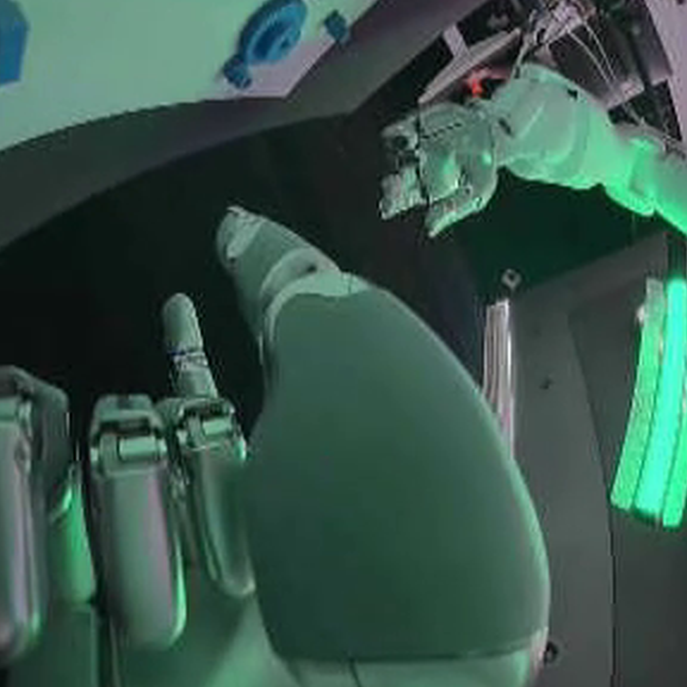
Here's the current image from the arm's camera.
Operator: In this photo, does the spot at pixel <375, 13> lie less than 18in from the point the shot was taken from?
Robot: yep
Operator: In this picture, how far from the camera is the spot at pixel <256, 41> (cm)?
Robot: about 20.3cm
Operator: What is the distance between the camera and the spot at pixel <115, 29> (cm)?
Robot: about 10.8cm
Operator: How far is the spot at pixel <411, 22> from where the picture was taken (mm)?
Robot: about 421mm
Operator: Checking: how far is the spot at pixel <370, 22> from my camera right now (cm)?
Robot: about 33.9cm
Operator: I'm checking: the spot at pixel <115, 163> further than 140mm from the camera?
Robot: yep
